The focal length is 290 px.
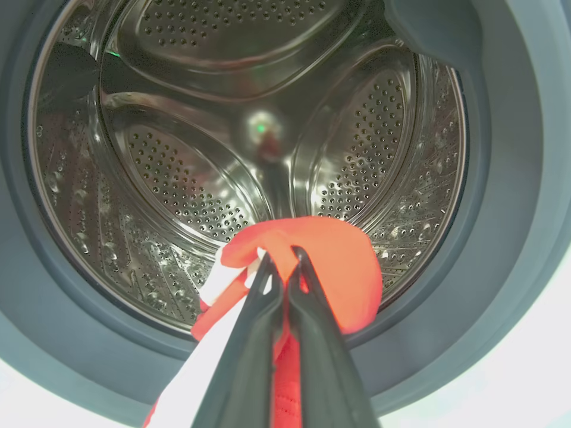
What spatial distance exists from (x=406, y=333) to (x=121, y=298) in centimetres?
25.1

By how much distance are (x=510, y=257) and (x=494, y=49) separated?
103mm

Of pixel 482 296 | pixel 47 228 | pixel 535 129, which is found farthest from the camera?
pixel 47 228

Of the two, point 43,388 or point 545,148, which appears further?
point 43,388

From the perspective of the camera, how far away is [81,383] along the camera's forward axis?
19.2 cm

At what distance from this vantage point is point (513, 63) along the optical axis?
4.47 inches

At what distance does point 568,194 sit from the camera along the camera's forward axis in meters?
0.13

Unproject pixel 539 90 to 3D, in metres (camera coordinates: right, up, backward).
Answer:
(0.104, 0.051, -0.115)

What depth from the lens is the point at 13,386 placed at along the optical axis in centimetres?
18.5

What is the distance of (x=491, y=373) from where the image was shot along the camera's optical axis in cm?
19.1

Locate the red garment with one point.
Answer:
(342, 255)

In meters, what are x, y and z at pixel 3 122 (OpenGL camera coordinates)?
(-0.195, 0.064, -0.196)

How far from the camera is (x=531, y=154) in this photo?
0.13 m

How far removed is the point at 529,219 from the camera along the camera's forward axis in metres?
0.14

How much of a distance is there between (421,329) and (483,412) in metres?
0.09

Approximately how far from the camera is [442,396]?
0.20 m

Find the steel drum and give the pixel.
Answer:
(238,119)

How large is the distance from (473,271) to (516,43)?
0.11m
